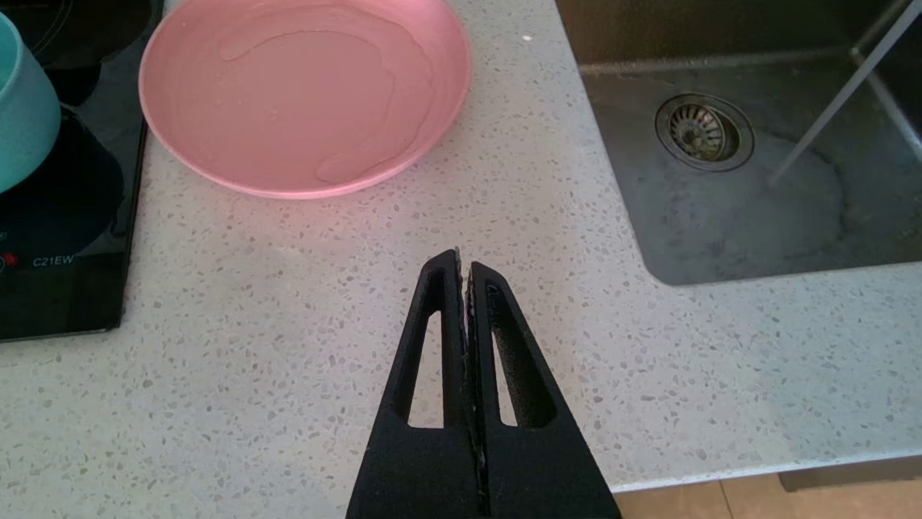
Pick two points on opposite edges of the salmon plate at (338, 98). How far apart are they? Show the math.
True size ≈ 19.6 cm
Edges: (139, 98), (465, 98)
Size in pixels = 465 - 139 = 326 px
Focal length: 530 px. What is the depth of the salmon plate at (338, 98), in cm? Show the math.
Distance from the camera = focal length × true size / size in pixels = 530 × 19.6 / 326 = 31.9 cm
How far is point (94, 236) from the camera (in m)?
0.302
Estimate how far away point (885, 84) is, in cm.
65.2
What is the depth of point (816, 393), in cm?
27.3
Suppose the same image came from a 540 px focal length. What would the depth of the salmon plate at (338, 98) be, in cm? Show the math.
Distance from the camera = focal length × true size / size in pixels = 540 × 19.6 / 326 = 32.5 cm
